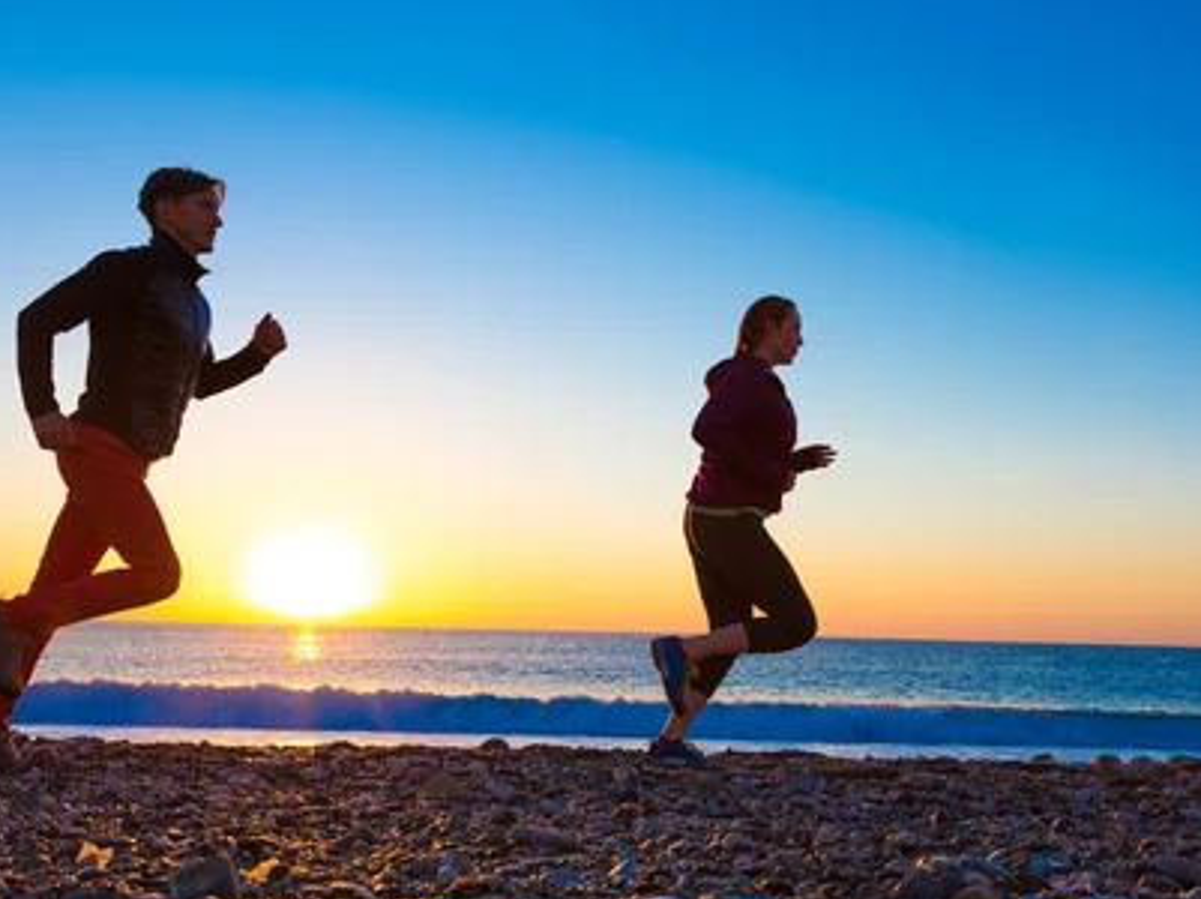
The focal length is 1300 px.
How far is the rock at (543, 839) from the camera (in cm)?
386.1
